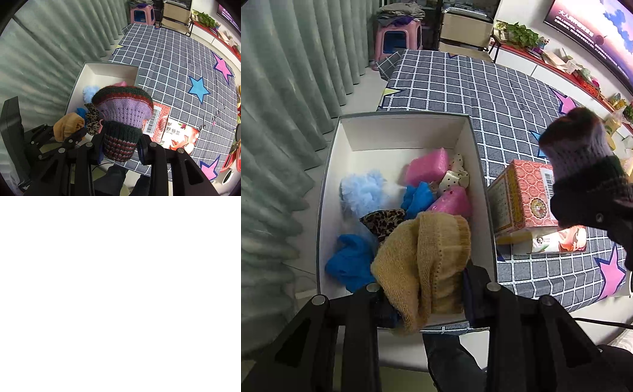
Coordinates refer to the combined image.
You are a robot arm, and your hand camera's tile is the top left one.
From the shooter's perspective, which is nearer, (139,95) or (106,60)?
(139,95)

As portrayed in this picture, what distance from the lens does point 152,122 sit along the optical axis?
0.173m

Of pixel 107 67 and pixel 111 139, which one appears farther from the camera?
pixel 107 67

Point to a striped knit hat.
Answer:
(122, 120)

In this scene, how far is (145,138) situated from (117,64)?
0.257 meters

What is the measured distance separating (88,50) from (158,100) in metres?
0.879

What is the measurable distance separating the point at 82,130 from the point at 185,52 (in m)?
0.547

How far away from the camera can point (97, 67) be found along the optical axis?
33.7 centimetres

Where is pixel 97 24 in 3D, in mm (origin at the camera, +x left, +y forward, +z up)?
(250, 689, 819)

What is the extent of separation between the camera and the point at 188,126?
228mm

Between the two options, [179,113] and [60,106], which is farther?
[60,106]

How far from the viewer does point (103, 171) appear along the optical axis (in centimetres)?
70.3

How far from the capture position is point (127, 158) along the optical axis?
78 mm

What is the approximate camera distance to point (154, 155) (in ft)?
0.208

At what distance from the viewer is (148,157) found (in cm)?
6.8

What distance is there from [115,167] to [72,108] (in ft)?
1.426

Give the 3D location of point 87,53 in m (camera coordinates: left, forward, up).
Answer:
(0.361, 0.849, 0.528)

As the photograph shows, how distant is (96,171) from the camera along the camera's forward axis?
67.6 centimetres
